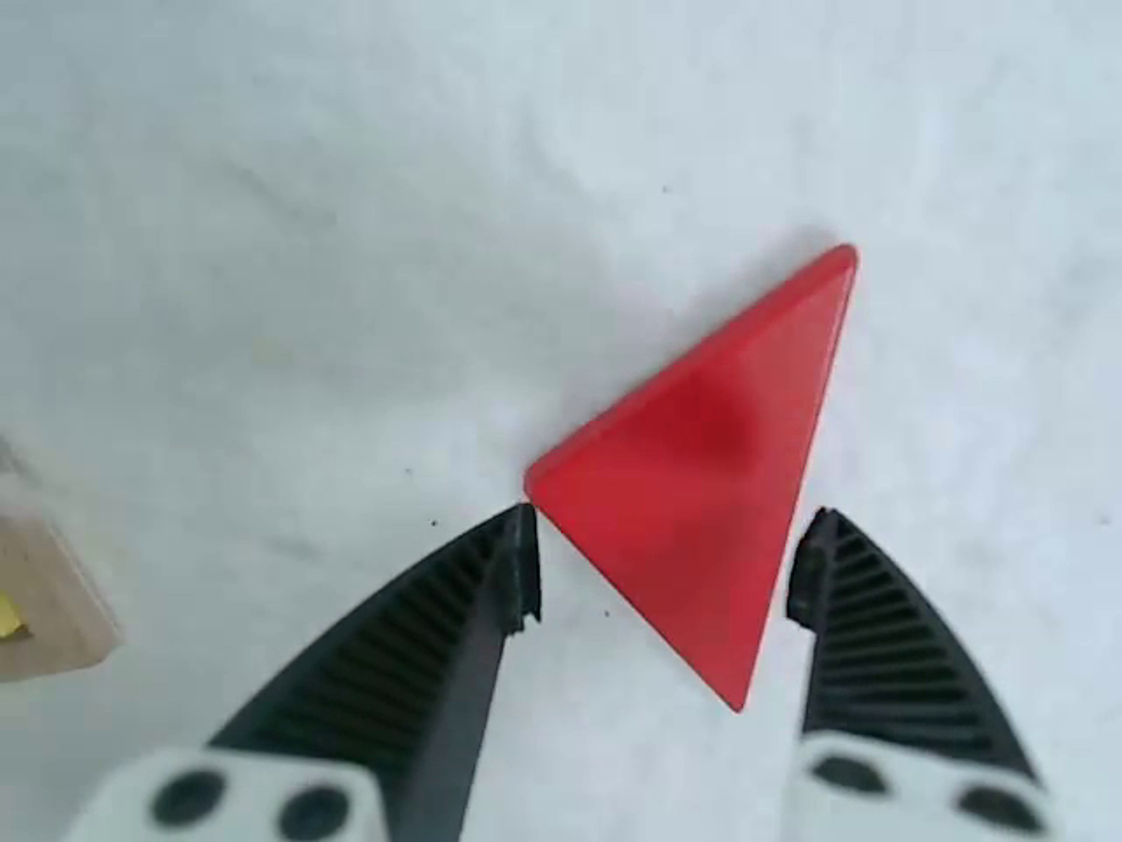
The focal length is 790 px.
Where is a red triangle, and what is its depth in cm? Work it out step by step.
Location: (672, 490)
Opposite edges: (586, 425), (800, 479)
Apparent span = √((800 − 586)² + (479 − 425)²) = 221 px
Actual span ≈ 4.0 cm
Distance = focal length × actual span / apparent span = 790 × 4.0 / 221 = 14.3 cm
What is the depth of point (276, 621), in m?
0.170
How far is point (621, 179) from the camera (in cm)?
12.5
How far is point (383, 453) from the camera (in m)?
0.150
